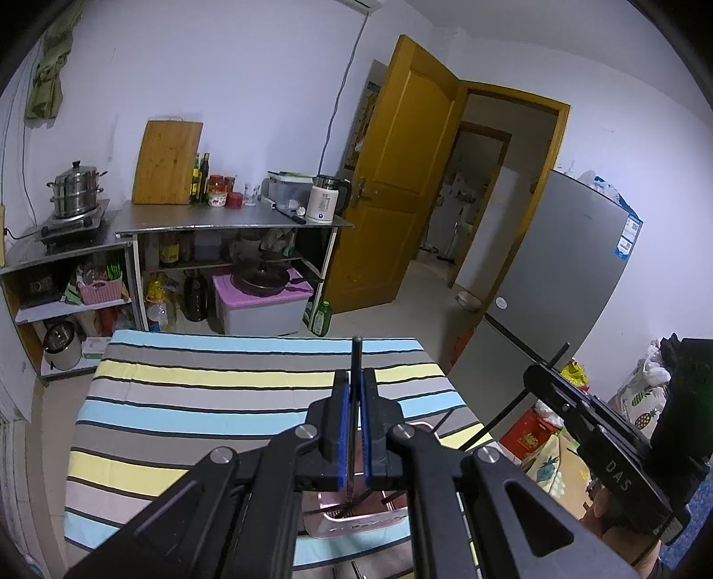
**Question:** distance camera the spot at pixel <470, 369>
Measure in centimetres. Format: JSON
**Answer:** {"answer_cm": 130}

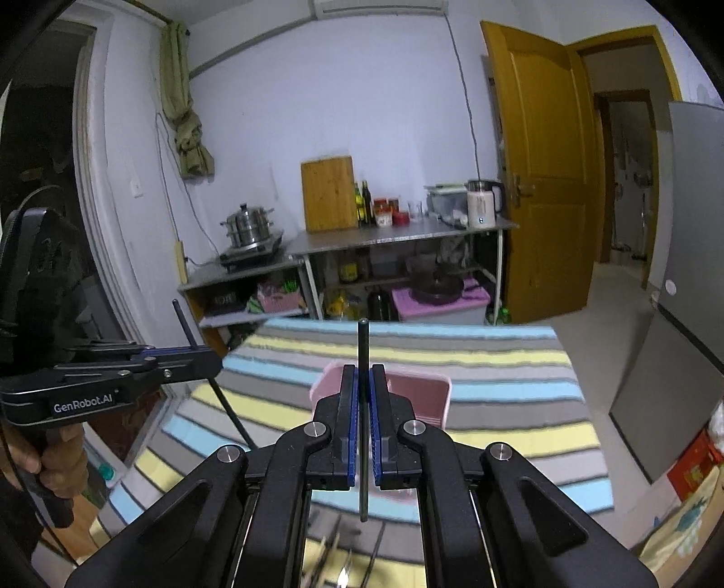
**Question:** distance camera the spot at pixel <413, 474>
Measure in centimetres. Format: JSON
**Answer:** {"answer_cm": 6}

